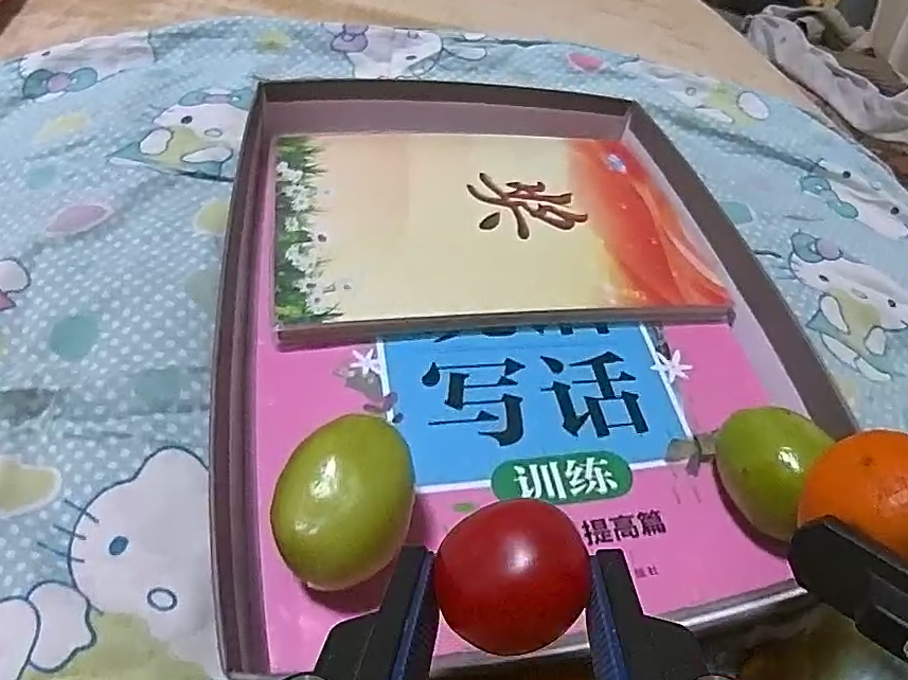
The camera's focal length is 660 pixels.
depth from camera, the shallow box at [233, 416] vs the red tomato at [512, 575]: farther
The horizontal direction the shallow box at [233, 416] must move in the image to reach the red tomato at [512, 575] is right.
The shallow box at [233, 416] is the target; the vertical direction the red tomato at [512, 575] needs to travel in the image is up.
